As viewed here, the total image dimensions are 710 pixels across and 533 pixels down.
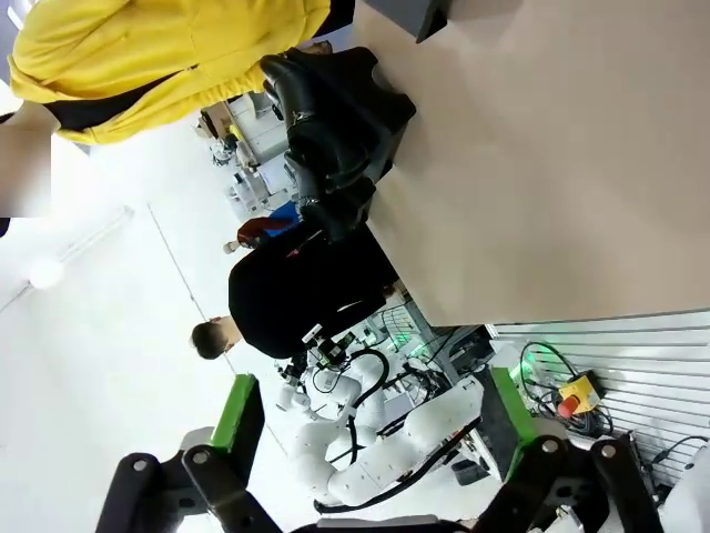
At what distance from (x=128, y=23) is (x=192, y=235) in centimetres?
538.2

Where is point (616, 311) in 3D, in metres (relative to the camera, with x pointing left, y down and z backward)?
(-0.311, 0.045, -0.412)

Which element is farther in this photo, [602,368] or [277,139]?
[277,139]

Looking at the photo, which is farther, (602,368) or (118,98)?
(602,368)

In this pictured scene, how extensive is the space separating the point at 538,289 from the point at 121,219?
594.9cm

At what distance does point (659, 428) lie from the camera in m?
0.58

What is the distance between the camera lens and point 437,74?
49.2 centimetres

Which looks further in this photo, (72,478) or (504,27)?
(72,478)

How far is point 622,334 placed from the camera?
1.996ft

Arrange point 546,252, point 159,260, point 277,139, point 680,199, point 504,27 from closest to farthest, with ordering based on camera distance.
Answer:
1. point 680,199
2. point 504,27
3. point 546,252
4. point 277,139
5. point 159,260

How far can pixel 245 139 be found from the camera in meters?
4.19

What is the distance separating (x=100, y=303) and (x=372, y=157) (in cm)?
568.7

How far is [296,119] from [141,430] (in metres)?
5.76

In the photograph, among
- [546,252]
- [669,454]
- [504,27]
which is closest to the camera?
[504,27]

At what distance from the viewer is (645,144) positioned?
269 millimetres

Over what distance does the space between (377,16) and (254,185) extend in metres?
5.04

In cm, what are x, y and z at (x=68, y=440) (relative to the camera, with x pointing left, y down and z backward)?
(423.4, 244.5, -446.9)

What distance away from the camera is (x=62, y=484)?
4294mm

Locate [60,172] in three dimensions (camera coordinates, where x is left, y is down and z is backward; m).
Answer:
(3.596, -1.225, -3.848)

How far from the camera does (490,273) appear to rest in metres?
0.68

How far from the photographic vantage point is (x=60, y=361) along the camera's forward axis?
15.198ft

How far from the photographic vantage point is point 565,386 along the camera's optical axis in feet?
2.59

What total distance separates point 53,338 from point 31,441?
5.605 feet
